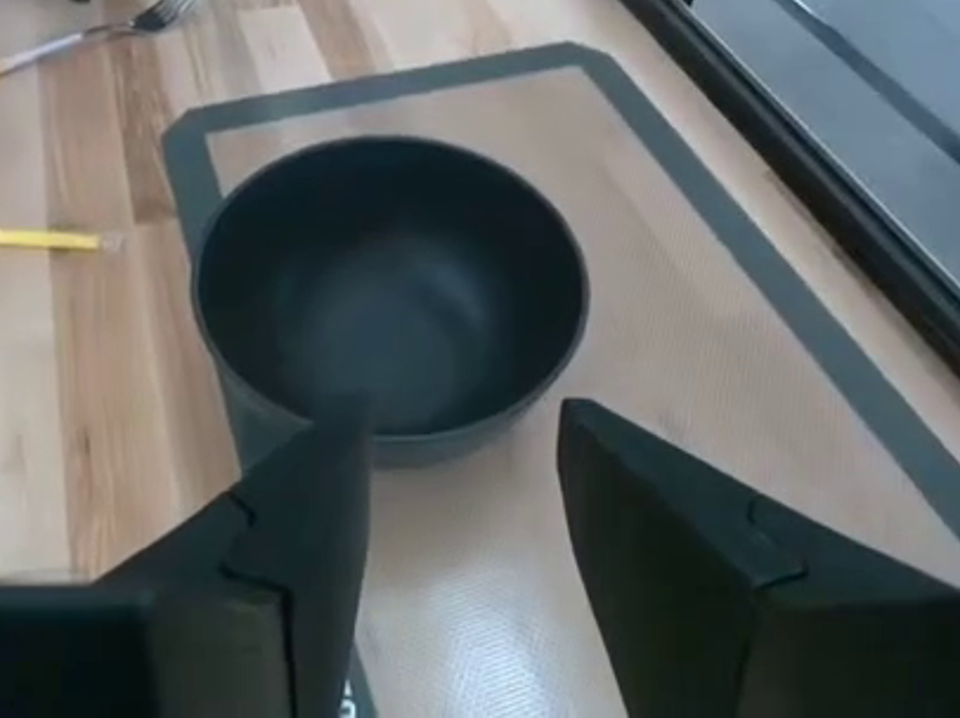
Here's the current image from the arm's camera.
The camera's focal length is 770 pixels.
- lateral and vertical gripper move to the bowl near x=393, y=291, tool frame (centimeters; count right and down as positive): -1.1, 6.4
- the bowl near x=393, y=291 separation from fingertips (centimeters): 24.1
